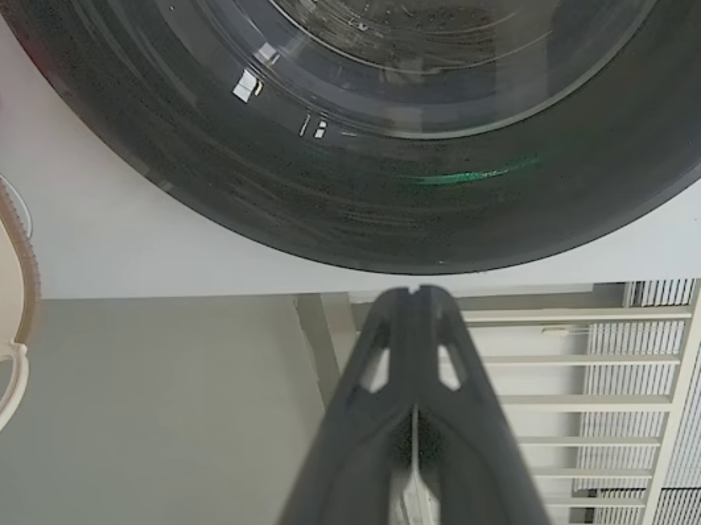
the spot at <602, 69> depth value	40.3 centimeters
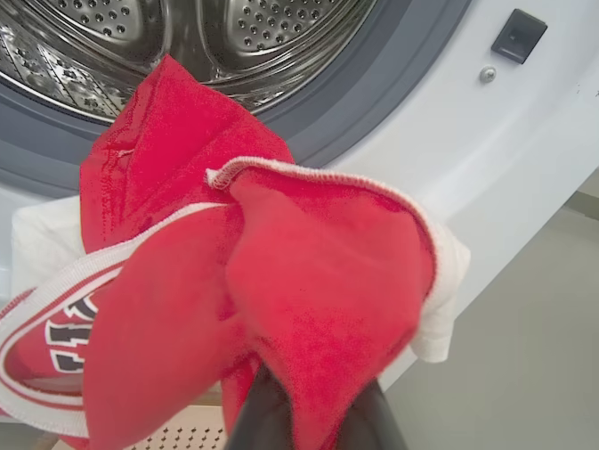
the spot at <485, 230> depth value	30.5 centimeters
